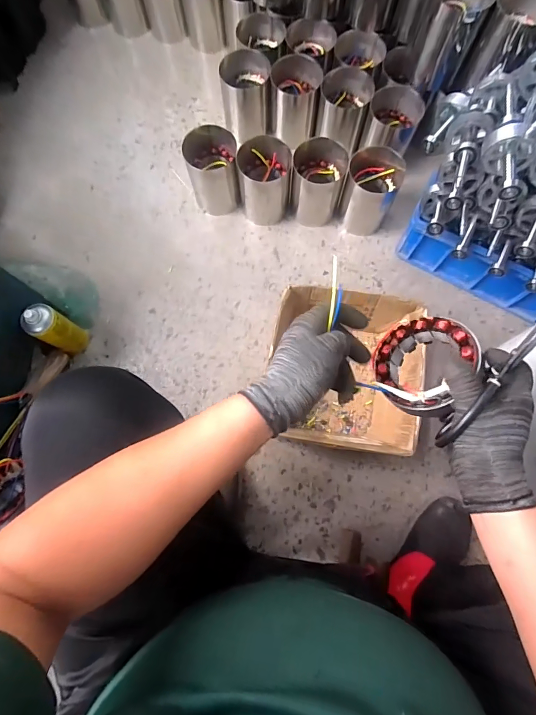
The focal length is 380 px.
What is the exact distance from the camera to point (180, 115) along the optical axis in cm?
102.8

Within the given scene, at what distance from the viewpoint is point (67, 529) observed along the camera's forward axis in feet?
0.94

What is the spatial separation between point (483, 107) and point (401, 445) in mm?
626

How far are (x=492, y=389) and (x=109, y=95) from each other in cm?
119.4

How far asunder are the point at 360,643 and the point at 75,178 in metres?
1.11

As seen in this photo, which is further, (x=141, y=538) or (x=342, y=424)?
(x=342, y=424)

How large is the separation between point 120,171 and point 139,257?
0.26 m

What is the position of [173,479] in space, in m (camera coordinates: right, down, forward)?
(-0.080, 0.102, 0.319)

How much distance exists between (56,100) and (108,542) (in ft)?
3.96

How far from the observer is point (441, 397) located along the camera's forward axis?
402 mm

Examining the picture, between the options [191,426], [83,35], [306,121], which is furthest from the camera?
[83,35]

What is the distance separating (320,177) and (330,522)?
77.8cm

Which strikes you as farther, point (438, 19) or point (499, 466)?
point (438, 19)

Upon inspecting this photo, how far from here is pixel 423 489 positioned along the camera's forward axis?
0.78m

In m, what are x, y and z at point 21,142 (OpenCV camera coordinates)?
(-0.657, -0.572, 1.010)

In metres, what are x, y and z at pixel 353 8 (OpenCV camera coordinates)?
(0.201, -0.815, 0.885)

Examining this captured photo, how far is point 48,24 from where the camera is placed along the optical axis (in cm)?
108.1

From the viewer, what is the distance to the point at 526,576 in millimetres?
331

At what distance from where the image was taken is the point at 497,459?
1.161 feet

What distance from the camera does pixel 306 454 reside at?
815 millimetres

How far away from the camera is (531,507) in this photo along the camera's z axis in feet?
1.11

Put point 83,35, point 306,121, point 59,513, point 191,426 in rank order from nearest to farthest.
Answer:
point 59,513
point 191,426
point 306,121
point 83,35

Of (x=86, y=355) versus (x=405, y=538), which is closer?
(x=405, y=538)
